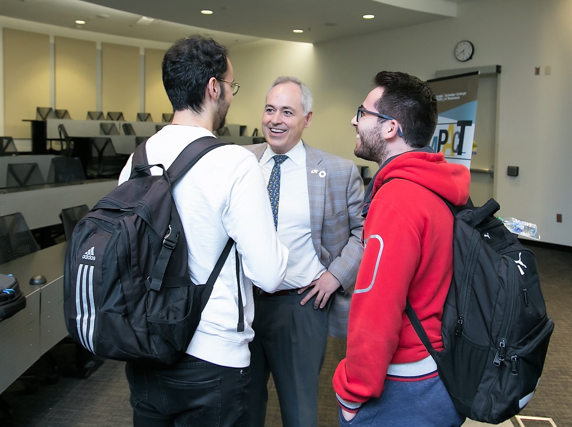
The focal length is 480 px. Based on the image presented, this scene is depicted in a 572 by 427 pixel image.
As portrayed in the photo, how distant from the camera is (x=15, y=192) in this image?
4.18 metres

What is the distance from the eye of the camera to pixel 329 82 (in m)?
10.3

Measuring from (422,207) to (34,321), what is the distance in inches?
78.4

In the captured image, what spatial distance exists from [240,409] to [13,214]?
2719 mm

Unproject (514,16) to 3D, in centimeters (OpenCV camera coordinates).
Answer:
(330, -285, 688)

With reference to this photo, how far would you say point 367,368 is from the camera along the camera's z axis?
39.2 inches

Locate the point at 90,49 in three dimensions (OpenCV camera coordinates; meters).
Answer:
(-5.89, -4.94, 14.38)

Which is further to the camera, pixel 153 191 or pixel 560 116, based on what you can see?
pixel 560 116

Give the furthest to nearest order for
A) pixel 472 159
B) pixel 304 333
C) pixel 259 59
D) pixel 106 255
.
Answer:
1. pixel 259 59
2. pixel 472 159
3. pixel 304 333
4. pixel 106 255

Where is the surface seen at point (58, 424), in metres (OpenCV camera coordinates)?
(-1.19, 1.10, 2.48)

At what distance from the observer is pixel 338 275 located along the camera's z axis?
1.71 meters

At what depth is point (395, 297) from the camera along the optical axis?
38.7 inches

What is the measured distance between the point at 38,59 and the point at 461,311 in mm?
15305

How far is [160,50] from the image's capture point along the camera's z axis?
50.4 feet

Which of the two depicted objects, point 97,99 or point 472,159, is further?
point 97,99

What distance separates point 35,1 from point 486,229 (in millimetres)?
11033

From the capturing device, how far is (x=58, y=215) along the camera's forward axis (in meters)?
4.56

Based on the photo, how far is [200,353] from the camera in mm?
1077

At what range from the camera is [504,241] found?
1.07m

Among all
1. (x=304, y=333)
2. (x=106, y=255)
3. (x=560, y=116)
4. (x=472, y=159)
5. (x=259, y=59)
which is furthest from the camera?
(x=259, y=59)

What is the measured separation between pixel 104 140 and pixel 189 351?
8581mm

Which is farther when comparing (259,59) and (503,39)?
(259,59)

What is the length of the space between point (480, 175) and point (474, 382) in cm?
724
